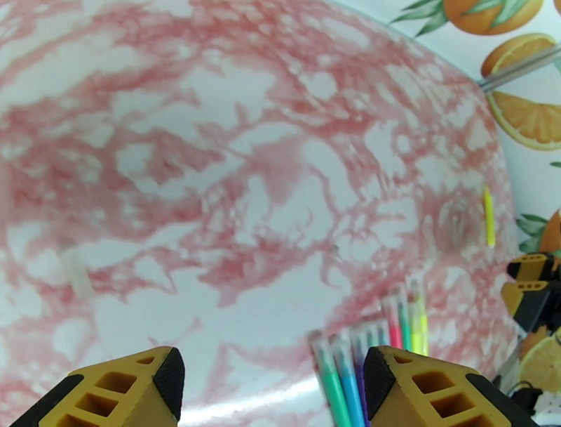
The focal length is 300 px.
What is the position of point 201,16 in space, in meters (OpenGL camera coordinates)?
(-0.076, 0.210, -0.250)

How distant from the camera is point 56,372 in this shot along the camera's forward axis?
0.494ft

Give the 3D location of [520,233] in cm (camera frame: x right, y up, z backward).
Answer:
(66.8, -4.4, -58.2)

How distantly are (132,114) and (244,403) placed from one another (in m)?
0.256

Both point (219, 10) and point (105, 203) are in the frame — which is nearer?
point (105, 203)

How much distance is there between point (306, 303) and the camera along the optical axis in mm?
253

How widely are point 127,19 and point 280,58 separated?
0.556ft

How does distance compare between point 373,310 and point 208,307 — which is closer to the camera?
point 208,307

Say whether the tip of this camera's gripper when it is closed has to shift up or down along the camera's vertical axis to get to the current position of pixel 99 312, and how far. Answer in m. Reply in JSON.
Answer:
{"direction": "down", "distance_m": 0.020}

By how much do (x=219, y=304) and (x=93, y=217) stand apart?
0.116 metres

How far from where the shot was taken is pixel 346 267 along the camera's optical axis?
278 mm

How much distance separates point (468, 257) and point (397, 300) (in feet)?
0.633

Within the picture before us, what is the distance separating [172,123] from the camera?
0.225m

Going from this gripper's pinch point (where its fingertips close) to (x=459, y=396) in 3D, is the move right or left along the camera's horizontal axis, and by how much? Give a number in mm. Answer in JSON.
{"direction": "right", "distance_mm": 46}

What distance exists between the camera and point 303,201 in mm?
268

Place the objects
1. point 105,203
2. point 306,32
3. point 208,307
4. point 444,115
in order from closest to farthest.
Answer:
point 105,203
point 208,307
point 306,32
point 444,115

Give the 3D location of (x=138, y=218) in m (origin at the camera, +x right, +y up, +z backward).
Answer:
(-0.100, -0.001, -0.203)

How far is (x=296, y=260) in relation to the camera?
0.837ft

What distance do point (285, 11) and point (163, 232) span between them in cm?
29.6

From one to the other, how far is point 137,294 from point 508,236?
2.284 feet

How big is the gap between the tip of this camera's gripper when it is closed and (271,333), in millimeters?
152

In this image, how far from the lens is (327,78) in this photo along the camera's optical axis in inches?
12.12

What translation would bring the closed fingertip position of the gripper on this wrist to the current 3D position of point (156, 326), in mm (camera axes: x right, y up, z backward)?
(-90, -32, -106)

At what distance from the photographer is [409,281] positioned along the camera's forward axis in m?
0.317

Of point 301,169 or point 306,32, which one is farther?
point 306,32

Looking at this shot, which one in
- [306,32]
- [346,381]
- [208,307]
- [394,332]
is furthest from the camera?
[306,32]

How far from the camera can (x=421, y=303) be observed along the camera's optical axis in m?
0.315
